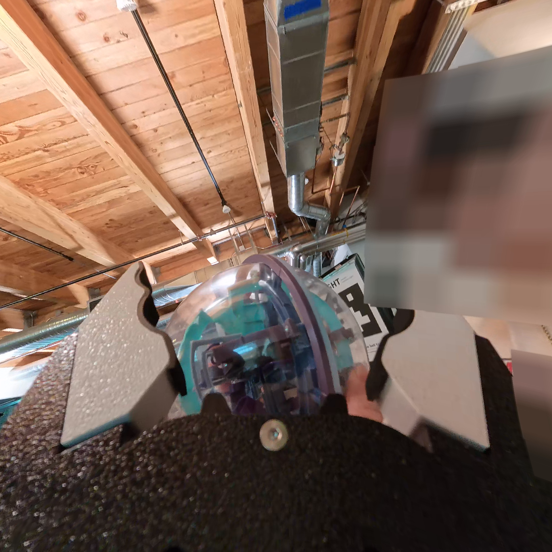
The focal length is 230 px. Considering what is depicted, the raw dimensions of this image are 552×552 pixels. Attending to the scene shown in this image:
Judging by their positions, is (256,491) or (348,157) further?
(348,157)

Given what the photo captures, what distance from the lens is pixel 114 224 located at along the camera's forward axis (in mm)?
3230

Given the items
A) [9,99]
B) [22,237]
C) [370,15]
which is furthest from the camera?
[22,237]

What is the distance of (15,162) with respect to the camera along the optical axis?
2.14 metres

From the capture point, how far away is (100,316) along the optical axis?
0.280ft

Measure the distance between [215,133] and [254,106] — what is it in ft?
2.25

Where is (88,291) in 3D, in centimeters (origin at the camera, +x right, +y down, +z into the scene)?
(-361.7, 29.1, 445.8)

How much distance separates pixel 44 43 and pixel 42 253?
2842 mm

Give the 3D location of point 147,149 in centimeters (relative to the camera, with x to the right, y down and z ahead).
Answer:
(-136.3, -133.9, 244.8)

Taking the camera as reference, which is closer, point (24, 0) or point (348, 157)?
point (24, 0)

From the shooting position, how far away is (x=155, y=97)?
2.06m

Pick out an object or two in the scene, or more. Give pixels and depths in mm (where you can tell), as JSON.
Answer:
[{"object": "maze ball", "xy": [266, 337], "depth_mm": 126}, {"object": "purple equator ring", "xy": [301, 298]}]

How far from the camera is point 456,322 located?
0.276 ft

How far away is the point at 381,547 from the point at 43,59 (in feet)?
7.73

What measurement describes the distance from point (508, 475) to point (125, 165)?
274.0 centimetres

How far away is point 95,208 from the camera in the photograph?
289.5cm

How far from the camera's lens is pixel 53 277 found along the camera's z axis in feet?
12.50

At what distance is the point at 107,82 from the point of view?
1860 millimetres
